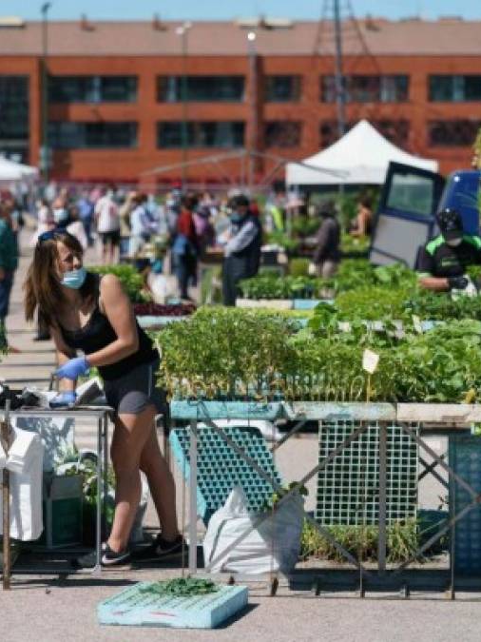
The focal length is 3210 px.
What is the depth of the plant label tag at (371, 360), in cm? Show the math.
Edge pixels: (370, 349), (370, 374)
True size ≈ 11.8 cm
Size in pixels = 374 − 349 = 25 px
Depth = focal length × true size / size in pixels = 3210 × 11.8 / 25 = 1515.1 cm
